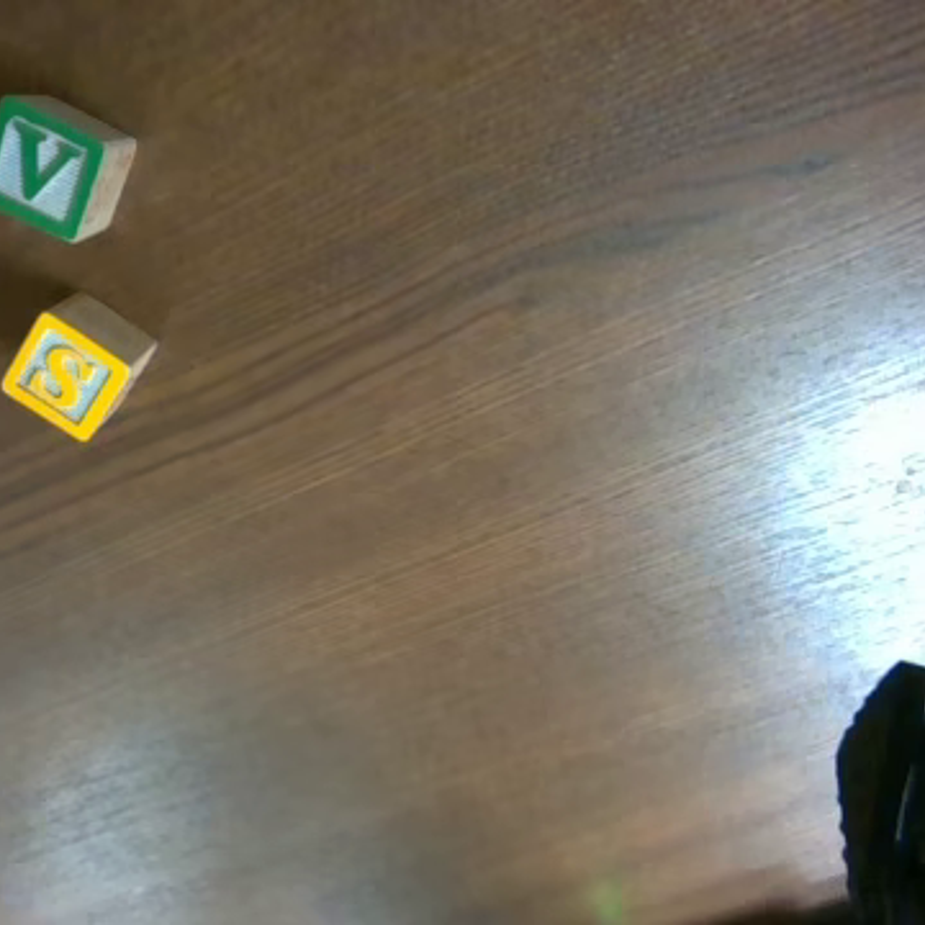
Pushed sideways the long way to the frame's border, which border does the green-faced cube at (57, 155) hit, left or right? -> Right
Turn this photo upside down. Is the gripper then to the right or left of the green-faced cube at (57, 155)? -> Left
